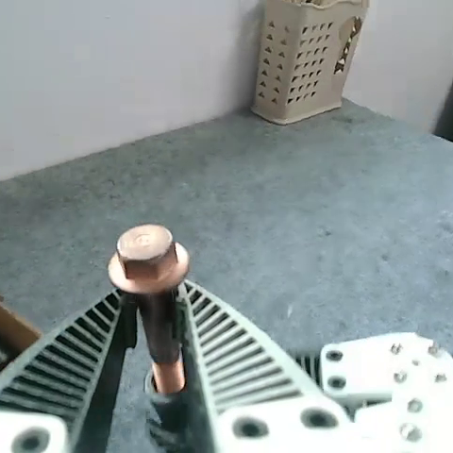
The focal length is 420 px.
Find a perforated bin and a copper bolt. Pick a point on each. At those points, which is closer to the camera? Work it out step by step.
Perforated bin: pixel (309, 52), depth ≈ 56.0 cm
Copper bolt: pixel (148, 260), depth ≈ 11.3 cm
Depths: 11.3 < 56.0
Answer: copper bolt
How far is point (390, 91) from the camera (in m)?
0.816
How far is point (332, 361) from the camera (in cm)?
15.2
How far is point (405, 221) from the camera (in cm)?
43.5
